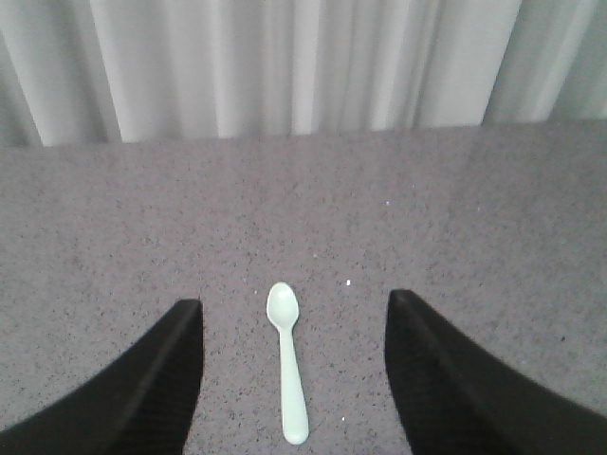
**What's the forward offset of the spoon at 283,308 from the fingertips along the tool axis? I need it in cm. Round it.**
29 centimetres

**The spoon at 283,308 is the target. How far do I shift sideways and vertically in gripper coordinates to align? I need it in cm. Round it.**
left: 1 centimetre, then down: 19 centimetres

